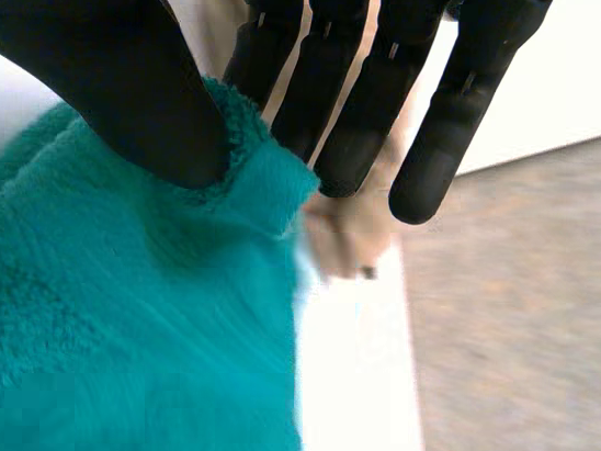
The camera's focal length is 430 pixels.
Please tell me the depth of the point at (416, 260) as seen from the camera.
0.781 meters
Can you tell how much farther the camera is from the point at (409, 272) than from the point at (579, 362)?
0.191 meters
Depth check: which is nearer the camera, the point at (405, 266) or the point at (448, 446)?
The point at (448, 446)
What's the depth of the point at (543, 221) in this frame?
0.723 meters
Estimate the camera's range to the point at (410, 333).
0.703 meters
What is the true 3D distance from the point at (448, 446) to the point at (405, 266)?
0.292 meters
